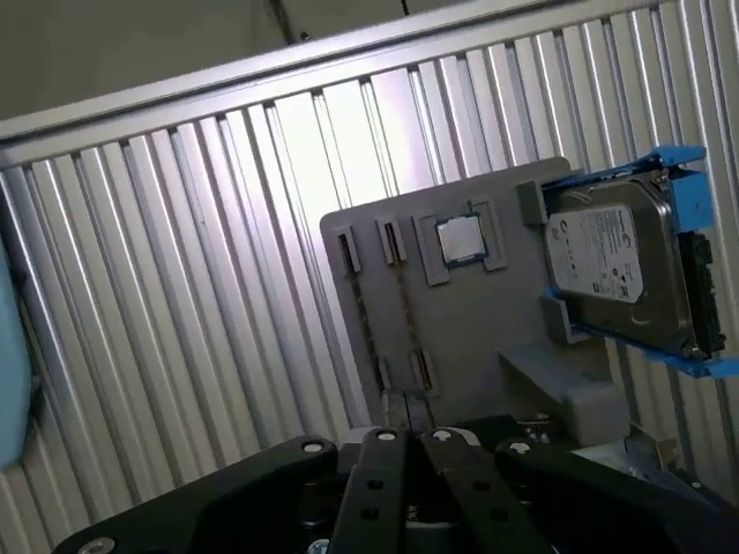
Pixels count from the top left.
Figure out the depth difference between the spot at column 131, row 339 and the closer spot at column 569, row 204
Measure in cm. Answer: About 6.9 cm further away.
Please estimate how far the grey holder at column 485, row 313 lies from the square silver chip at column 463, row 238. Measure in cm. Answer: roughly 6.5 cm
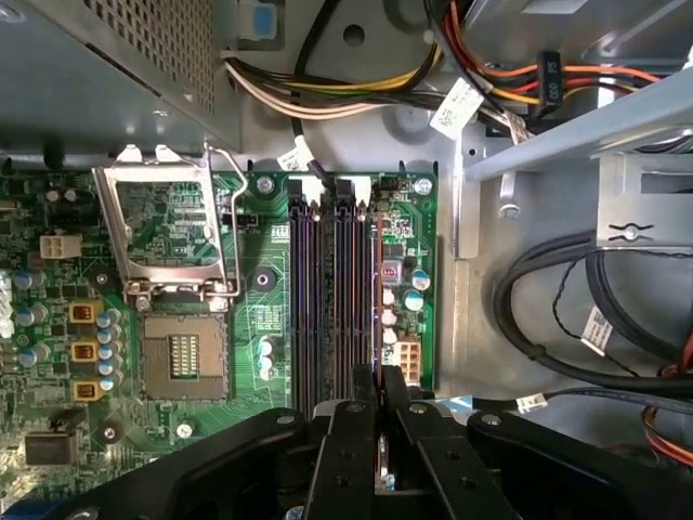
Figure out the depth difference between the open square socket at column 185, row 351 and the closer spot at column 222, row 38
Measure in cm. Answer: About 2.6 cm further away.
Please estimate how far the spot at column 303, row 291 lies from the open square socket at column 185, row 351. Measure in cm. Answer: roughly 6.3 cm
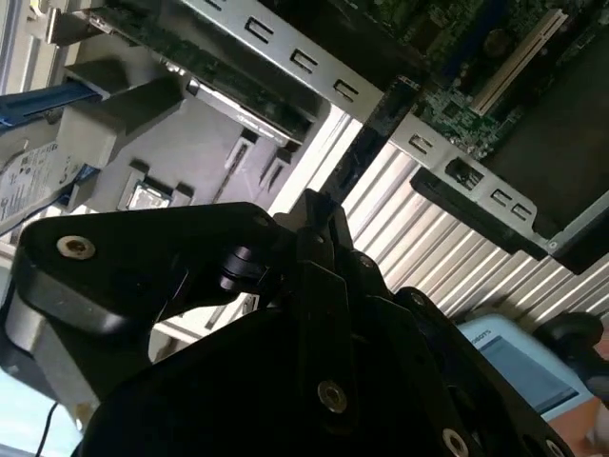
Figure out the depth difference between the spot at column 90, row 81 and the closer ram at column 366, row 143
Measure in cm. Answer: About 14.6 cm further away.
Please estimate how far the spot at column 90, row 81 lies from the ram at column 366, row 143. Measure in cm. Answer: roughly 25.1 cm
